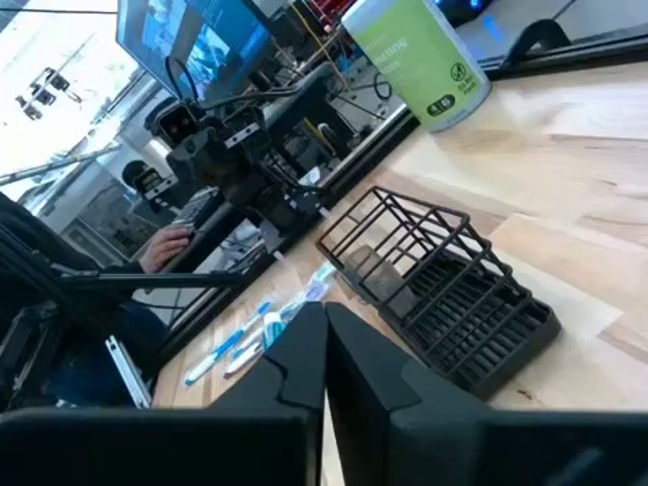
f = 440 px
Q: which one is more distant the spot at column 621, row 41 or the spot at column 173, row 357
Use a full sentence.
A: Of the spot at column 621, row 41 and the spot at column 173, row 357, the camera is farther from the spot at column 173, row 357.
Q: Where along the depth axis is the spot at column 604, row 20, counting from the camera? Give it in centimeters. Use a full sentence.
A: The distance between the lens and the spot at column 604, row 20 is 267.0 cm.
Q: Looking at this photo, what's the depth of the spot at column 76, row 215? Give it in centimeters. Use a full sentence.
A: By my estimate, the spot at column 76, row 215 is 424.1 cm from the camera.
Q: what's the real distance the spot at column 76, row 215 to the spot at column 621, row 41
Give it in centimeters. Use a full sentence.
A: The actual distance between the spot at column 76, row 215 and the spot at column 621, row 41 is close to 471.8 cm.
